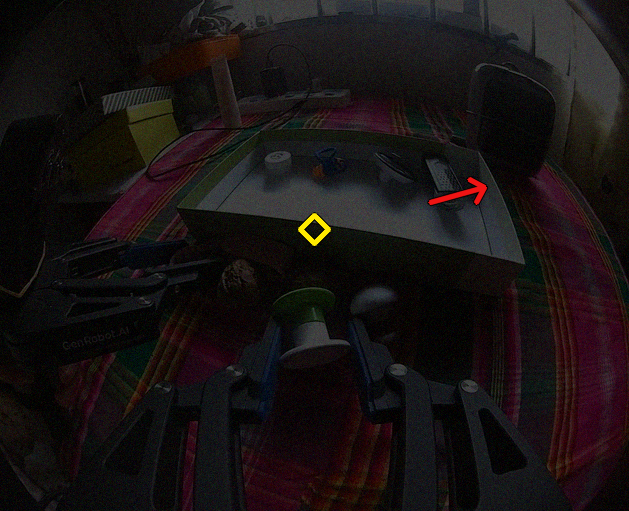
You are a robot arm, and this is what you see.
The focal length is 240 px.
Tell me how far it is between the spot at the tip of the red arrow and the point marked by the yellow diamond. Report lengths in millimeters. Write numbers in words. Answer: One hundred sixty-one millimetres
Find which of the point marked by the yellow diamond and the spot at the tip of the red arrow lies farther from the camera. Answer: The spot at the tip of the red arrow
